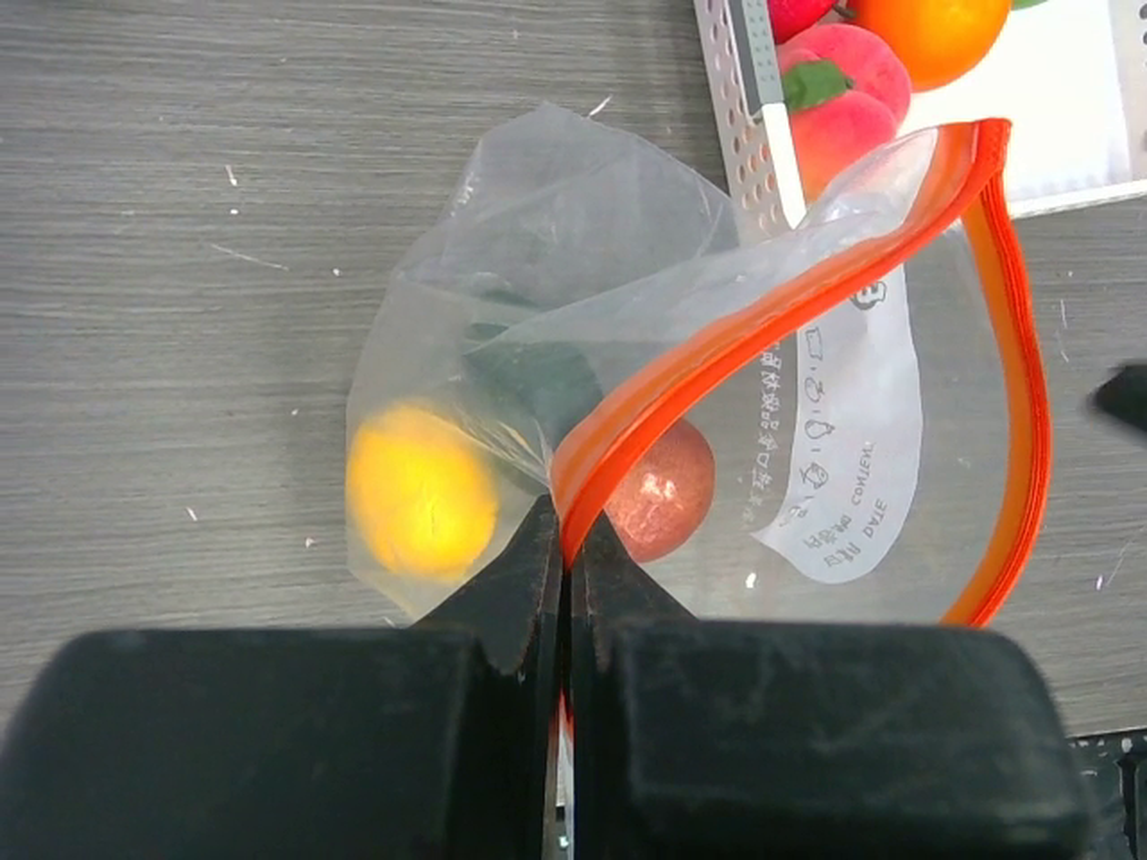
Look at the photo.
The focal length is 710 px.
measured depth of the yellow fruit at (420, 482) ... 0.305 meters
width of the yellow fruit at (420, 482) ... 0.068 meters
